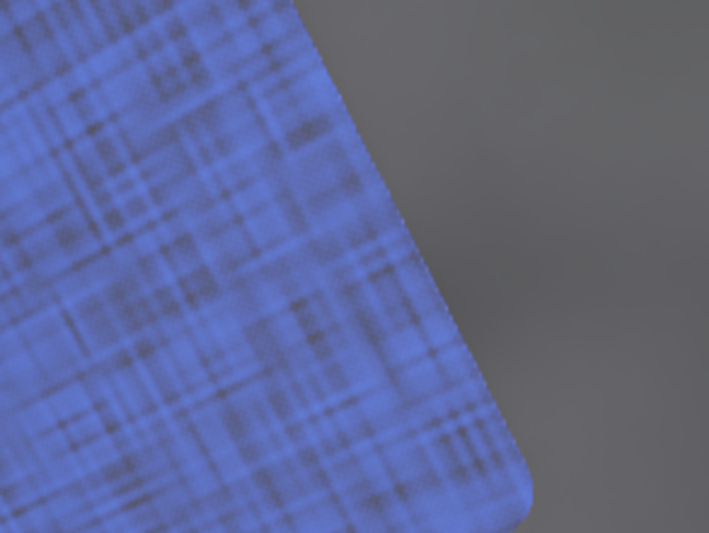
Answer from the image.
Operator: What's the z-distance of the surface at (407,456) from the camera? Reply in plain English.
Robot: Maybe 19.4cm.
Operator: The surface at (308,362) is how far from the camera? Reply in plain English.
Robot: 19.4cm from the camera.
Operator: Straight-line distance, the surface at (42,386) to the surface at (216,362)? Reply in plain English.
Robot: They're about 3.9cm apart.
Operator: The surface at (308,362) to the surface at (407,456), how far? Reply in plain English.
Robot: Around 2.7cm, point to point.
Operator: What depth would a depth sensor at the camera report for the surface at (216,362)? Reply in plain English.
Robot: I'd estimate 19.6cm.
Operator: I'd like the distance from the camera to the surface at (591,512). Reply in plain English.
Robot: I'd say 19.4cm.
